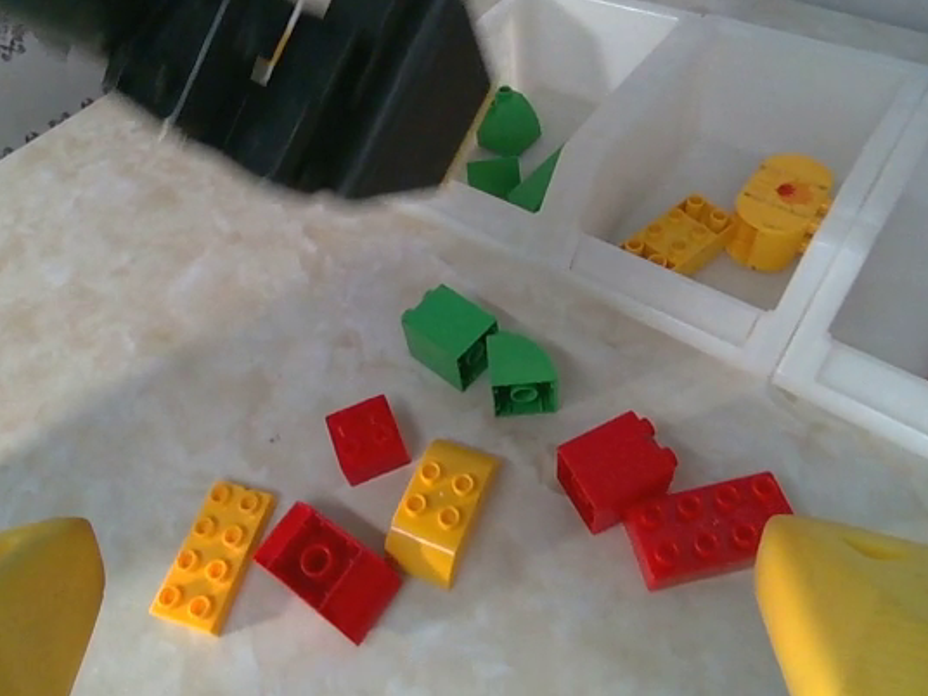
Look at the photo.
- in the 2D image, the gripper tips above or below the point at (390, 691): above
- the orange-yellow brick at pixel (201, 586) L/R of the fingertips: left
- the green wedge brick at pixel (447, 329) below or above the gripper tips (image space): above
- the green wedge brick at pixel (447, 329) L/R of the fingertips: right
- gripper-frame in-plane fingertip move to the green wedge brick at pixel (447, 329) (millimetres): right: 11, down: 92
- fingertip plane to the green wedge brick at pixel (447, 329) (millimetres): 231
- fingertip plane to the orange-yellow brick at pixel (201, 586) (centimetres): 14.6
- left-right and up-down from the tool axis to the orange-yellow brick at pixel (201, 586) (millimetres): left: 100, down: 175
